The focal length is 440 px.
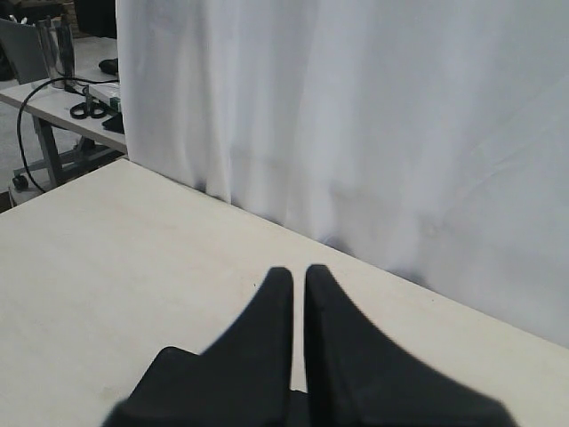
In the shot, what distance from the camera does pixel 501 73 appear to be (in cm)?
51.3

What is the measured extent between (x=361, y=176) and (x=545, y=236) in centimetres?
25.8

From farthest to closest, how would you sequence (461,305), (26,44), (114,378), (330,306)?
1. (26,44)
2. (461,305)
3. (114,378)
4. (330,306)

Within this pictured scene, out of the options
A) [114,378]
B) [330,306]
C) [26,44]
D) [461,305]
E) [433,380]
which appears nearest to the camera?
[433,380]

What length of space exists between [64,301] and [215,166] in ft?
1.121

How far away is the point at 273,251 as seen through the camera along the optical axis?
0.755m

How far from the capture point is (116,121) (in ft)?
3.714

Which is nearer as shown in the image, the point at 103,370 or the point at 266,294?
the point at 266,294

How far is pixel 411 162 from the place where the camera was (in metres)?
0.628

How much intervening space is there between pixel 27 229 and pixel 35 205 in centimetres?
7.4

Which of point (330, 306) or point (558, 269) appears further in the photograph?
point (558, 269)

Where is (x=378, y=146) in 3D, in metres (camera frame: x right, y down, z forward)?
(0.139, -0.072, 0.644)

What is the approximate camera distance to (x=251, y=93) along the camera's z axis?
2.376 ft

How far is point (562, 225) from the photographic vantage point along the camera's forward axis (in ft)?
1.814

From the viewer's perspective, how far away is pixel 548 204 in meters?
0.551

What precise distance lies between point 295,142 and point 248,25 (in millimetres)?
193

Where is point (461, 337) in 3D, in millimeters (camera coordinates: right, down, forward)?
(254, 202, 630)

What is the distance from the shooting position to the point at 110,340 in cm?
56.9

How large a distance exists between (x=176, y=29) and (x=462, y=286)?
605 millimetres

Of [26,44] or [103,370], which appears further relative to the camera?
[26,44]

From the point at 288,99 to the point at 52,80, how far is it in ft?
3.033

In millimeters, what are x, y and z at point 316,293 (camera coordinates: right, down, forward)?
(7, 22, 98)

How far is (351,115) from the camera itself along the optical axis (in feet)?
2.110
